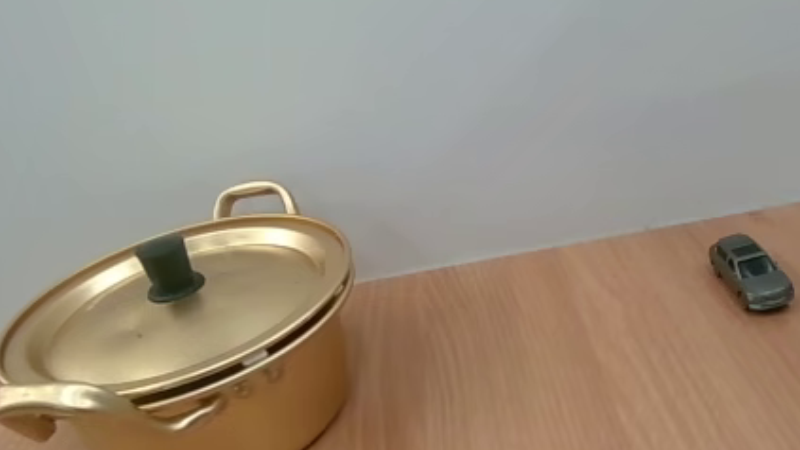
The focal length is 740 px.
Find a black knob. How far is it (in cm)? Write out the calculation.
Location: (163, 256)
Edges: (160, 239), (179, 297)
Span in pixels = sqrt((179 - 160)**2 + (297 - 239)**2) = 61 px
Physical span ~ 2.8 cm
Distance from the camera = focal length * physical span / span in pixels = 740 * 2.8 / 61 = 34.0 cm
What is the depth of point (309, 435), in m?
0.355
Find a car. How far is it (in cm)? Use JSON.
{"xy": [755, 278], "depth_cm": 39.6}
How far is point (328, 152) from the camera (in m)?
0.460
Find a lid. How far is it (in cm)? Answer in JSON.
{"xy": [180, 307], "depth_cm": 34.3}
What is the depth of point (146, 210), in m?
0.470
